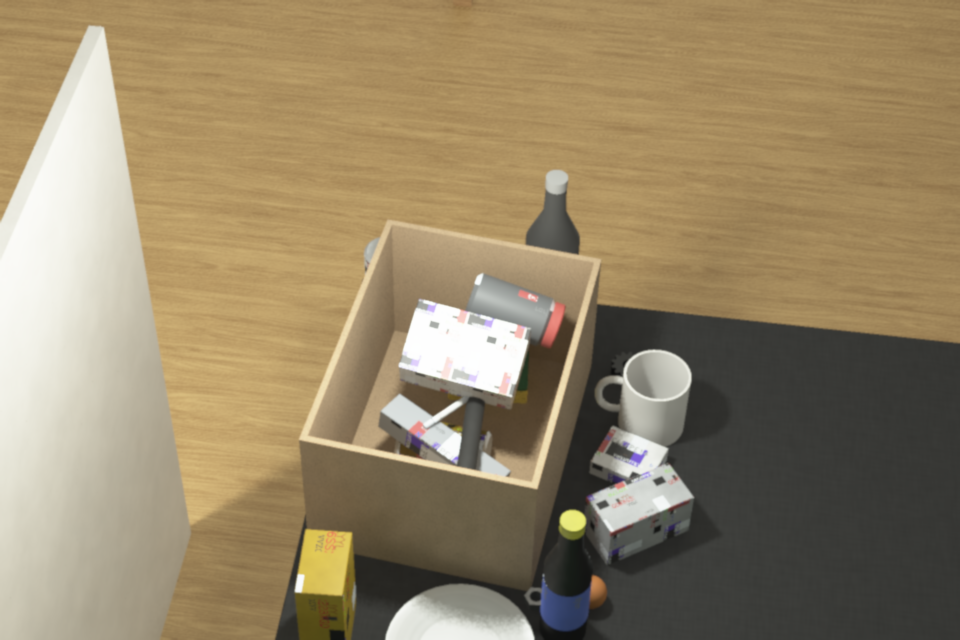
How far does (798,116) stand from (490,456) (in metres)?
1.89

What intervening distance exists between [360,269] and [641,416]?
1394mm

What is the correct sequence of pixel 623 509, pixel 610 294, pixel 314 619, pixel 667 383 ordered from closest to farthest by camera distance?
1. pixel 314 619
2. pixel 623 509
3. pixel 667 383
4. pixel 610 294

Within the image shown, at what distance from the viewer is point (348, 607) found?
7.199 ft

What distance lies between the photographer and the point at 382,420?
2377 millimetres

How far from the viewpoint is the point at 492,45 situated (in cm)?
422.3

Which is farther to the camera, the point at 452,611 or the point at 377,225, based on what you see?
the point at 377,225

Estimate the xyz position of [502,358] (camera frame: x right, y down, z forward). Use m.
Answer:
(0.030, 0.051, 2.341)

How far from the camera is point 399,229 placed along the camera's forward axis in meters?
2.45

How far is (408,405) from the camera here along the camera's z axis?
7.805 ft

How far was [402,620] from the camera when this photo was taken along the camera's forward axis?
225.4cm

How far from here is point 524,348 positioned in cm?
234.6

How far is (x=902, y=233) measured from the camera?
3.82 metres

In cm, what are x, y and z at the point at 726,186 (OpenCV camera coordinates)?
(54.1, -29.3, 390.8)

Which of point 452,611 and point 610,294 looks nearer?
point 452,611

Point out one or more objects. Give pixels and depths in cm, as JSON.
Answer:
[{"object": "mug", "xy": [652, 383], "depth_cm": 250.3}]

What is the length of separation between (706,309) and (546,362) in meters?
1.15

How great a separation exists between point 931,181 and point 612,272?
0.78 metres
